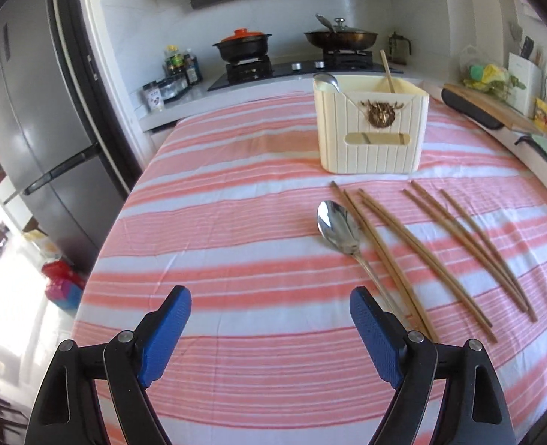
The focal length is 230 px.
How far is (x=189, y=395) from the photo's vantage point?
5.75 inches

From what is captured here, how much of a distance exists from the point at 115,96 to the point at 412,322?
874 mm

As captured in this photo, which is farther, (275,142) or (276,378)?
(275,142)

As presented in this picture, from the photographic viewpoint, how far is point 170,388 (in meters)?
0.151

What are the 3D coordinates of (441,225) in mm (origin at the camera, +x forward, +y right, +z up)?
(231, 207, -3)

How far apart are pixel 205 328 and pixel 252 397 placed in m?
0.079

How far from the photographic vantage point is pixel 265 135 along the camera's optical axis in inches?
17.85

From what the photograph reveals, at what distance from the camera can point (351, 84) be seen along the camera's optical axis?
0.326m

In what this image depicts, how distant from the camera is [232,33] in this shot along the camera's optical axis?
0.892 m

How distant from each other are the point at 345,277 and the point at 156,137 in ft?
2.611

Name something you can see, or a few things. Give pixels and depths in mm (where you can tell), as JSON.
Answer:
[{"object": "fridge", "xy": [46, 129]}, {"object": "cream utensil holder", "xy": [372, 136], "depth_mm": 277}, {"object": "loose metal spoon", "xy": [336, 226], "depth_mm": 234}]

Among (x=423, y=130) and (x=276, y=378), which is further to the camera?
(x=423, y=130)

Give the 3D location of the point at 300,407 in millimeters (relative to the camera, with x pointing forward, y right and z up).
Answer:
(133, 21, -139)

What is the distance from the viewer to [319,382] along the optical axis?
146 millimetres

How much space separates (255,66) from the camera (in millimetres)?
790

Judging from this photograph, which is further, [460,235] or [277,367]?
[460,235]

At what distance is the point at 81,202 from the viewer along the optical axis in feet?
2.625

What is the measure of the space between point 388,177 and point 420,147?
7.0cm
